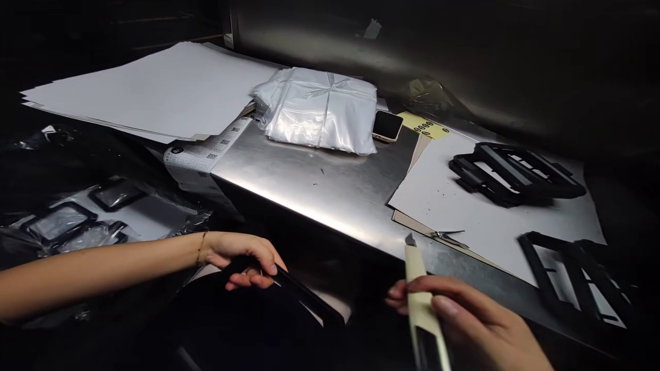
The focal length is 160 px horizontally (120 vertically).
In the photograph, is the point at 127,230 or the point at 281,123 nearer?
the point at 281,123

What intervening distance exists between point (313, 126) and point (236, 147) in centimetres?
15.9

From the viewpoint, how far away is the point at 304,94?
0.33 meters

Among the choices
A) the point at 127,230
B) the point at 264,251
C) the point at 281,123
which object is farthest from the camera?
the point at 127,230

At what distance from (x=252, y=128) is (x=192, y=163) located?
0.526 feet

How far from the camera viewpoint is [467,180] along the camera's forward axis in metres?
0.39

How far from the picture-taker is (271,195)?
235 mm

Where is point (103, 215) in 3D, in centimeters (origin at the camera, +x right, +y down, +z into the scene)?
(-72.0, 13.8, 33.6)

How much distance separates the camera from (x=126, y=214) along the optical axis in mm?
382

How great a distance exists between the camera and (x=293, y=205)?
0.24 meters

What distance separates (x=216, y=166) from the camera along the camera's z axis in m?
0.23

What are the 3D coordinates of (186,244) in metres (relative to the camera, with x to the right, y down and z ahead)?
(-0.163, 0.094, 0.152)

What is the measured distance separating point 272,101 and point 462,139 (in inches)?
18.91

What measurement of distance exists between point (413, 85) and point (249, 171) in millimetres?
551

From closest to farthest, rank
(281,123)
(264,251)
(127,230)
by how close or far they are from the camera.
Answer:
(264,251) → (281,123) → (127,230)

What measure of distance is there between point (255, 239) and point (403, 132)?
0.47 meters

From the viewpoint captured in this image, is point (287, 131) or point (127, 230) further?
point (127, 230)

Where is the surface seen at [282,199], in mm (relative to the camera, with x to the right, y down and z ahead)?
(-71, 28, 239)

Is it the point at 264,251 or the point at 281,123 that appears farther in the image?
the point at 281,123

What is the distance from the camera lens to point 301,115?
12.70 inches

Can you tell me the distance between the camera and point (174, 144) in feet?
0.69

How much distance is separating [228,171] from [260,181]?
0.06m

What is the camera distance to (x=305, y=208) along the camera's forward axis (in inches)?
9.63
